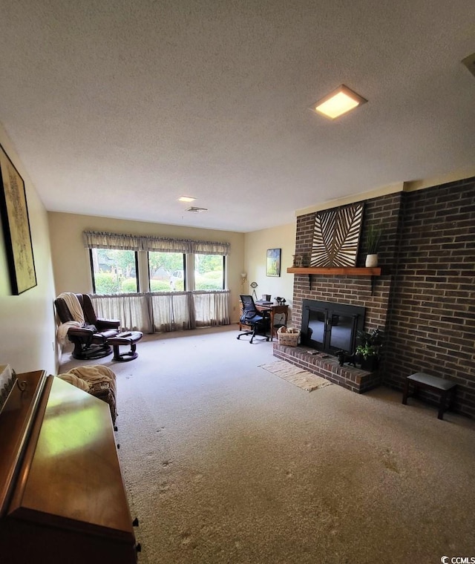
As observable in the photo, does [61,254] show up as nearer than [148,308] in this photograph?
Yes

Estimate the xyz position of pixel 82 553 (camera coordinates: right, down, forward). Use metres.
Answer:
(-0.38, 0.66, 0.56)

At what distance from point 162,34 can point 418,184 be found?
2890 millimetres

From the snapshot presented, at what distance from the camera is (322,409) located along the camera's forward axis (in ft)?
7.97

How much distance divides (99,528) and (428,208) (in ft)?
11.5

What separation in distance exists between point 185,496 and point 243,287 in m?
5.18

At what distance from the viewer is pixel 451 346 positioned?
8.00 ft

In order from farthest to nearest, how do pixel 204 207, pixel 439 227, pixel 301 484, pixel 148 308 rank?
pixel 148 308, pixel 204 207, pixel 439 227, pixel 301 484

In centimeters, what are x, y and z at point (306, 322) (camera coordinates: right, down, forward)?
(115, 67, 386)

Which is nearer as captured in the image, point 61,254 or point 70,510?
point 70,510

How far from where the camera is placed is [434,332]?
8.39 ft

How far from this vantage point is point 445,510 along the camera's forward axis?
4.66 feet

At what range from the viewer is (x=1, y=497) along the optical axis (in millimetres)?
496

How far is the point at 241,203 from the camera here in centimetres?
349

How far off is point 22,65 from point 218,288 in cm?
527

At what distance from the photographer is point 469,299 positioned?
232 cm

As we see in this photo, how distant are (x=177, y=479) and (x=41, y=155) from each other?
282 centimetres

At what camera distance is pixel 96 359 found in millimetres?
3752

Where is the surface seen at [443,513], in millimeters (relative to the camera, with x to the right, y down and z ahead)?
(1242, 1399, 1399)

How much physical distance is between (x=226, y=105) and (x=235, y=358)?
3.35 m

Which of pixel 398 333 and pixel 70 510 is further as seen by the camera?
pixel 398 333

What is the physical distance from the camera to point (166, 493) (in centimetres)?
149

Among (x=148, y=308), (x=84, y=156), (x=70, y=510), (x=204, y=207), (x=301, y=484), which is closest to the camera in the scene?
(x=70, y=510)
